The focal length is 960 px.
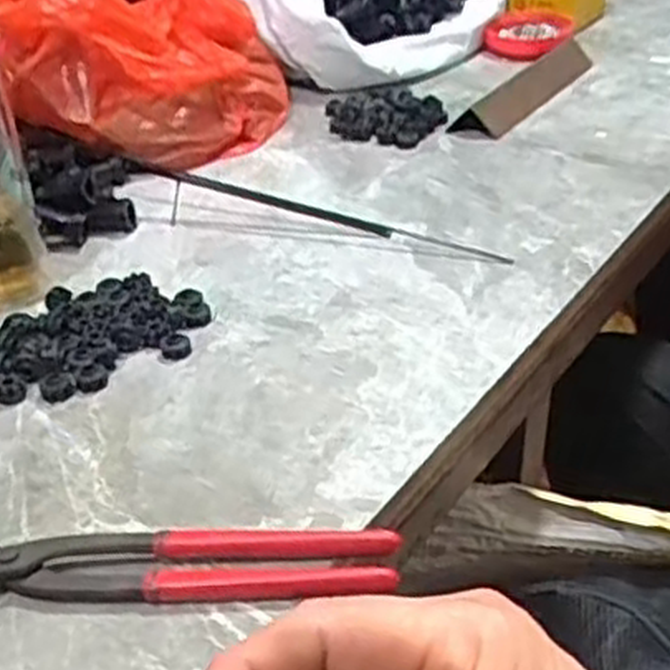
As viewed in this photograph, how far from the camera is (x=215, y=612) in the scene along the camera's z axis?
420mm

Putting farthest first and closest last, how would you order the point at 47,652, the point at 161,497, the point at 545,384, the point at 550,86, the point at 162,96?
the point at 550,86
the point at 162,96
the point at 545,384
the point at 161,497
the point at 47,652

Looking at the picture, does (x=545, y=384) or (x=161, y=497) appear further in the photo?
(x=545, y=384)

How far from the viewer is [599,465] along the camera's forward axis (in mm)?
774

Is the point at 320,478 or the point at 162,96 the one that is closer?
the point at 320,478

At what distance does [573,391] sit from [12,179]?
0.462 m

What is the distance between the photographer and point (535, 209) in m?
0.725

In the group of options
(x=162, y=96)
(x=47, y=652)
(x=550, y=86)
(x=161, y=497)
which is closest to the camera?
(x=47, y=652)

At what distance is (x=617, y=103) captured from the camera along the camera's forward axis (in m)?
0.890

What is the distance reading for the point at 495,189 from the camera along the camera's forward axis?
765mm

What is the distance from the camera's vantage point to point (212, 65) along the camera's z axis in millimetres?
844

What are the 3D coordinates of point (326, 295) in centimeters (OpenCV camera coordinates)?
(-0.6, -2.5, 64.5)

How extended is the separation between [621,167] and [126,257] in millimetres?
386

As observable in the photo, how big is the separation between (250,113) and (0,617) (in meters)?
0.548

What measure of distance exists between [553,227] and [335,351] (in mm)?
210

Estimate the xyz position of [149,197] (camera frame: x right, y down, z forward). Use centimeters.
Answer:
(-14.8, -10.8, 78.3)

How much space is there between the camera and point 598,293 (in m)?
0.665

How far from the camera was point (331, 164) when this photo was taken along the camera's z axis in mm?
834

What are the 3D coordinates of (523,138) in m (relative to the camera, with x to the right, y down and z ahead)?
(0.158, -0.164, 0.832)

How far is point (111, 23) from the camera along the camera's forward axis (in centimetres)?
78.6

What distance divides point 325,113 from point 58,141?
25.2cm

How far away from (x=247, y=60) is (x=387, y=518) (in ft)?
1.725

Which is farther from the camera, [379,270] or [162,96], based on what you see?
[162,96]
